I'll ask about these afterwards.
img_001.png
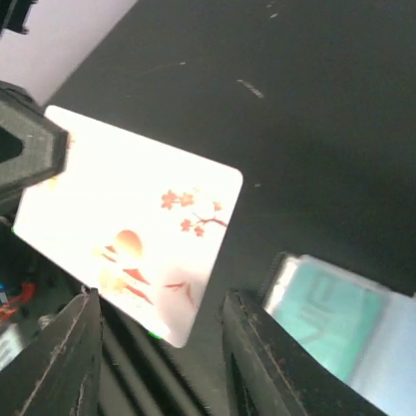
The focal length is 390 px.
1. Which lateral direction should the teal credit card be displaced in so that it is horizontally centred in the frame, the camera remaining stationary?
Left.
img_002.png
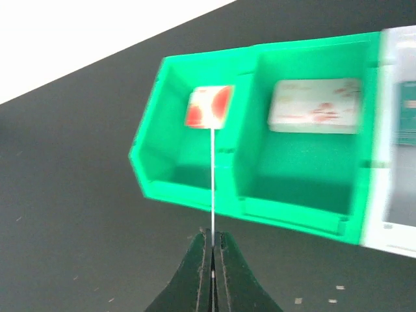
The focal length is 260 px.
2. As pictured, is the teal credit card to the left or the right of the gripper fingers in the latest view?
Right.
